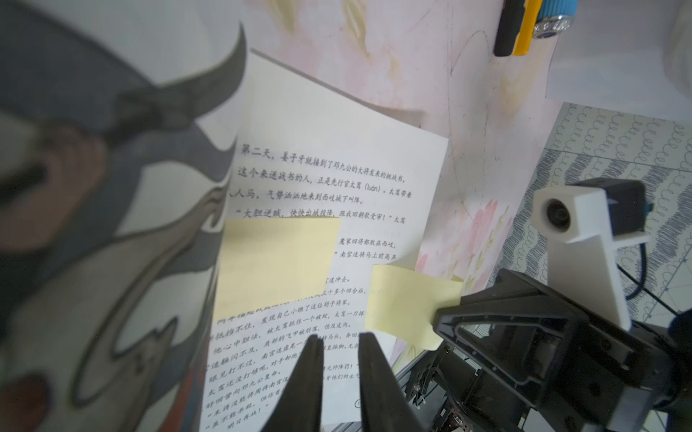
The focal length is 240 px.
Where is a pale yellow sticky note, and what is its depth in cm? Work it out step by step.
Position in the image: (407, 306)
Edges: (403, 340), (419, 272)
Size in the image = √((419 − 403)² + (340 − 272)²) = 70 px
Actual size ≈ 5.4 cm
Depth = focal length × actual size ÷ size in the image = 240 × 5.4 ÷ 70 = 18.5 cm
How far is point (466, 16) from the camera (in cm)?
17.6
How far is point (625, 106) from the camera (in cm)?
33.7
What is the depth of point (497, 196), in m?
0.385
